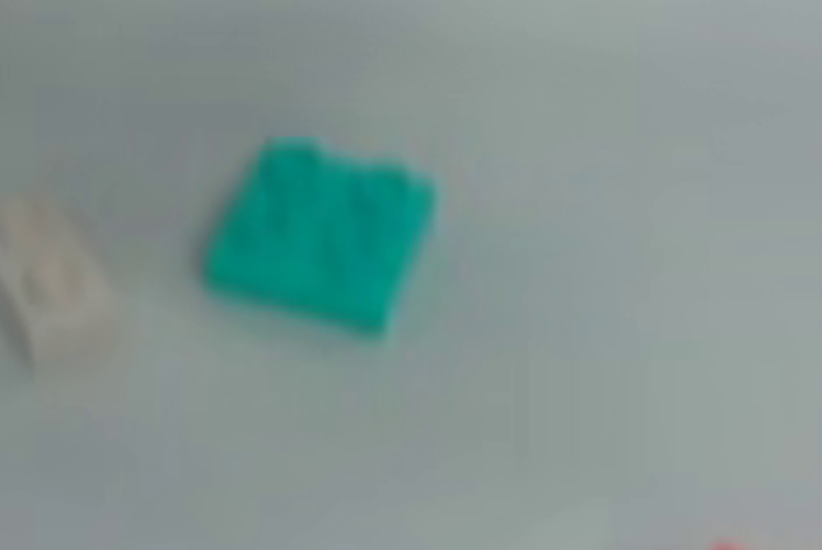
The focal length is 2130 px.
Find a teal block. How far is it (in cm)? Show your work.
Pixel: (316, 236)
Edges: (221, 205), (413, 260)
Size in pixels = √((413 − 221)² + (260 − 205)²) = 200 px
Real size ≈ 3.3 cm
Distance from the camera = focal length × real size / size in pixels = 2130 × 3.3 / 200 = 35.1 cm
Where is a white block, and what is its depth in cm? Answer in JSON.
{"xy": [47, 278], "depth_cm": 33.9}
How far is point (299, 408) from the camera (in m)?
0.332
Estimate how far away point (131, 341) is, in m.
0.340
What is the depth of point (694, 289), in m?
0.354
